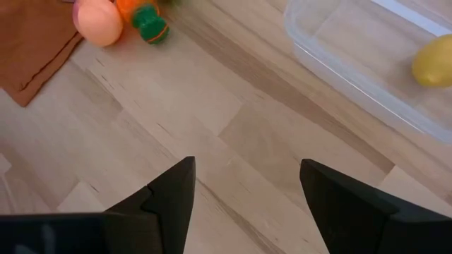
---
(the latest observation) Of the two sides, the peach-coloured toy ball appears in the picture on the left.
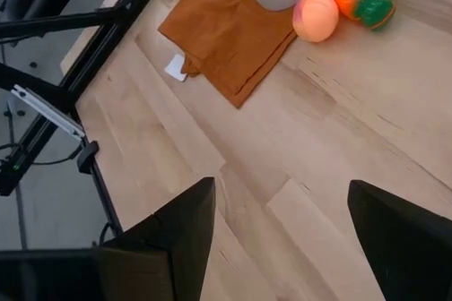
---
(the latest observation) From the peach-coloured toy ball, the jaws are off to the left as seen in the photo.
